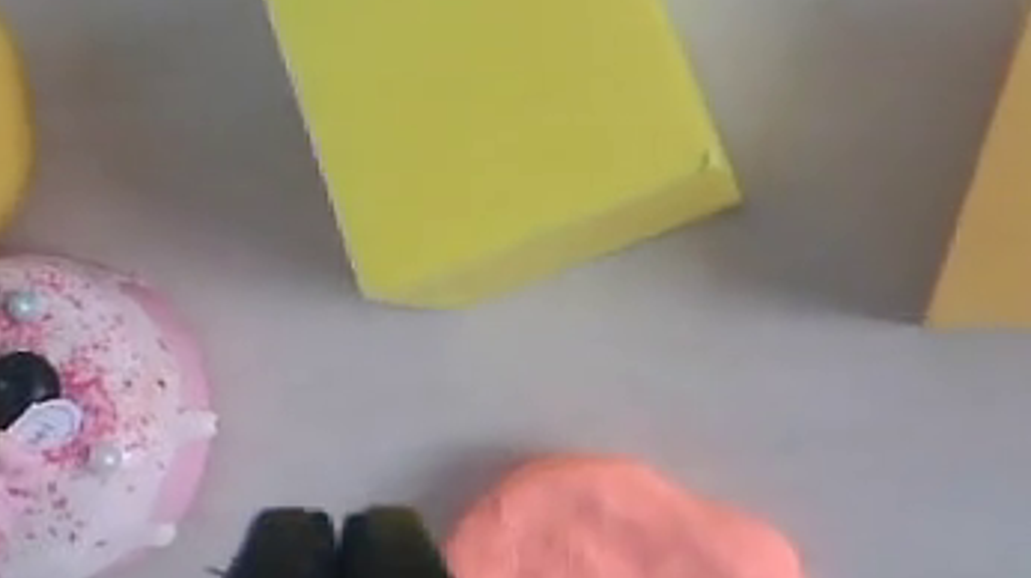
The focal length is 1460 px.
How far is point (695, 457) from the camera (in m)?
0.281
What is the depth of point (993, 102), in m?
0.272
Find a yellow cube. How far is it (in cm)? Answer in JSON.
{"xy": [502, 105], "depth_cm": 24.0}
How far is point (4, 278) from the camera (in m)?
0.296
